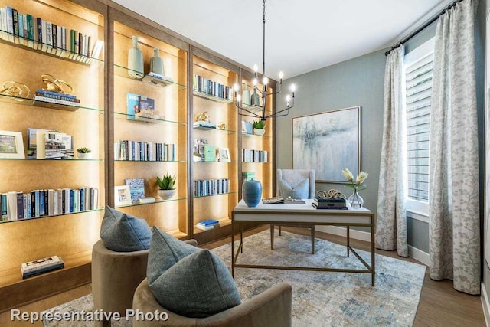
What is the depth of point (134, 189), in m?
2.81
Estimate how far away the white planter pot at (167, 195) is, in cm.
291.8
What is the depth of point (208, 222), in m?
3.46
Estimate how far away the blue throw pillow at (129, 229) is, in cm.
145.3
